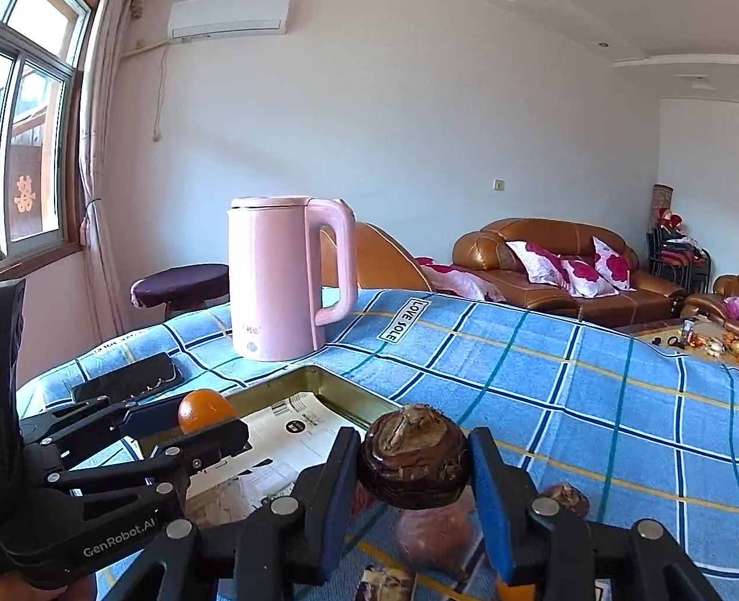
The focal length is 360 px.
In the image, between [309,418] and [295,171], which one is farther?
[295,171]

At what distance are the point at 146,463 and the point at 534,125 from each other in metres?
3.292

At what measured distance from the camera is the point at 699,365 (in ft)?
0.994

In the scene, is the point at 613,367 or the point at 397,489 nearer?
the point at 397,489

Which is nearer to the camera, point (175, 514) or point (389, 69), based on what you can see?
point (175, 514)

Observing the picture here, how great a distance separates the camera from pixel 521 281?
2.097 meters

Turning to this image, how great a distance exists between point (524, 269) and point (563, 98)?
1854 millimetres

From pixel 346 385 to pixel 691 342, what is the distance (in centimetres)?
179.3

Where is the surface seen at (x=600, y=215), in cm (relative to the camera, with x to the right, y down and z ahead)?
(226.8, -92.4, 302.0)

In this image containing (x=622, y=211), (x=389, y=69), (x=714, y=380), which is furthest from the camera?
(x=622, y=211)

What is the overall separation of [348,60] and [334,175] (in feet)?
2.809

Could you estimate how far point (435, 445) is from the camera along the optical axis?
9.9 cm

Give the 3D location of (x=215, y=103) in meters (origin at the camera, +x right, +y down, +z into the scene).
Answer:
(-1.015, -1.288, 1.929)

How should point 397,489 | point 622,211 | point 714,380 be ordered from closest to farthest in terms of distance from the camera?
point 397,489, point 714,380, point 622,211

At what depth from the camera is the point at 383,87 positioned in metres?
2.211

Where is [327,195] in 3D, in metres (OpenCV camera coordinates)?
(-0.286, -0.702, 2.329)

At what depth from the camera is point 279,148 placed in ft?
7.055

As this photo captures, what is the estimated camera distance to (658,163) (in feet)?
10.323

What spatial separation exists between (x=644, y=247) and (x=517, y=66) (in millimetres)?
2546

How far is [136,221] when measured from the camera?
1961mm

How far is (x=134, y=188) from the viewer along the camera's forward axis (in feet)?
6.235

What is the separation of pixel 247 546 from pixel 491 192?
2.916m

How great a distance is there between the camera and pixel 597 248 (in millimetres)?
2619
